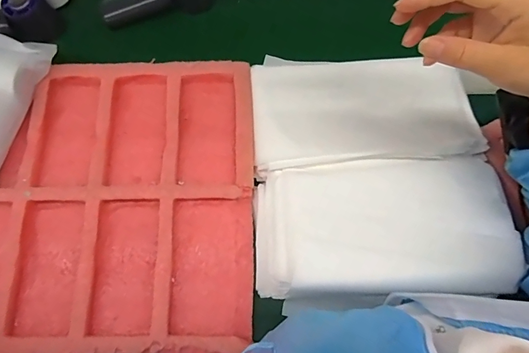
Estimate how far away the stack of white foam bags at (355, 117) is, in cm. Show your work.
Edge pixels: (253, 121), (467, 96)
Actual size: about 25.0 cm
Size in the image = sqrt((467 - 253)^2 + (121 - 96)^2) = 215 px
Focal length: about 380 px
Distance from the camera = focal length * actual size / size in the image = 380 * 25.0 / 215 = 44.2 cm
